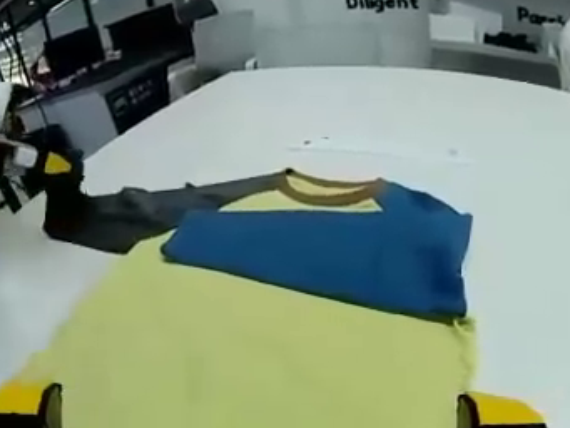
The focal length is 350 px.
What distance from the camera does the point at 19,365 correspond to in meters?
0.245

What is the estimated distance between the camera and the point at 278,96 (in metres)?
0.806

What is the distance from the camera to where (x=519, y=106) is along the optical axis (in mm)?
643

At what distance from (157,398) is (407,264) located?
0.770ft

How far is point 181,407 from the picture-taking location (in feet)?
0.707

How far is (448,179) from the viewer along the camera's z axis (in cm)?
42.0

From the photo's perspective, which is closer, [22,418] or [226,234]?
[22,418]

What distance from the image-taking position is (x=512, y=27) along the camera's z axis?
187.2cm

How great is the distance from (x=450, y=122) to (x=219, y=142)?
41.7cm

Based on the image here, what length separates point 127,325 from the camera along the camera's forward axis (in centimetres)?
28.3

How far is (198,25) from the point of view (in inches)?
85.61

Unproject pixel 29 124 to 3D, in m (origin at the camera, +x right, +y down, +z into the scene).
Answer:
(-1.977, -0.742, 2.171)

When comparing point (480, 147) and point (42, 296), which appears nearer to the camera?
point (42, 296)

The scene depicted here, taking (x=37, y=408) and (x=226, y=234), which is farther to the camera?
(x=226, y=234)

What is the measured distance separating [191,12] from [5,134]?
237.3cm

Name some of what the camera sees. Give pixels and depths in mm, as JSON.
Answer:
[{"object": "shirt", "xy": [266, 383], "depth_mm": 227}]

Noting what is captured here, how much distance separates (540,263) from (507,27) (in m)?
2.510

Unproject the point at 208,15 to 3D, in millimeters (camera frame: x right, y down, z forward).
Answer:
(-528, -1463, 2252)
